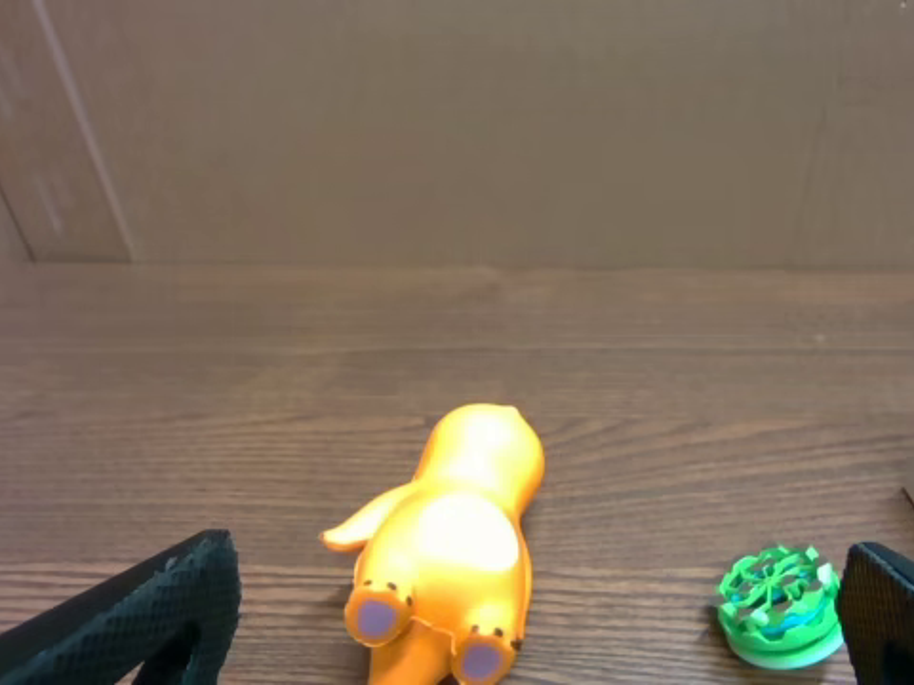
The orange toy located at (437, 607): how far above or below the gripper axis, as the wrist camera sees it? Down 10.7 centimetres
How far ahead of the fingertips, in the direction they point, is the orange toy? 8.3 centimetres
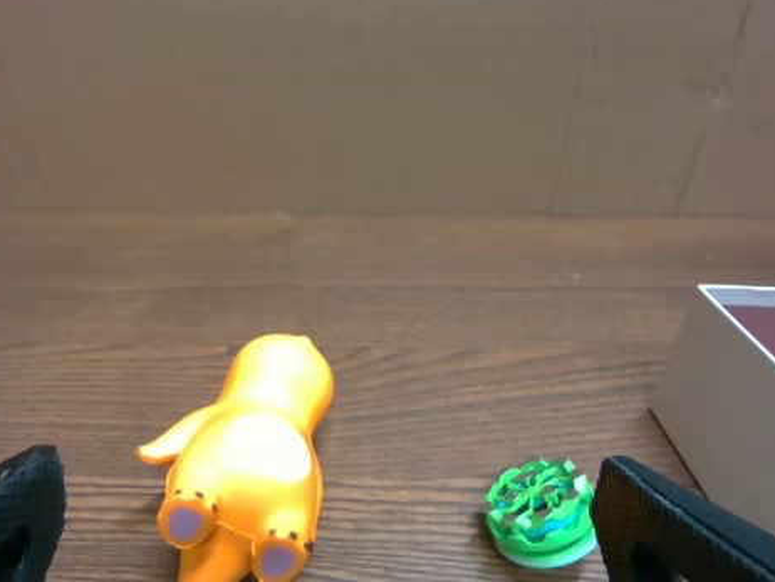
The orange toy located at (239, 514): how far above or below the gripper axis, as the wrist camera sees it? Down 10.7 centimetres
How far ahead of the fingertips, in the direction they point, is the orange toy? 8.3 centimetres
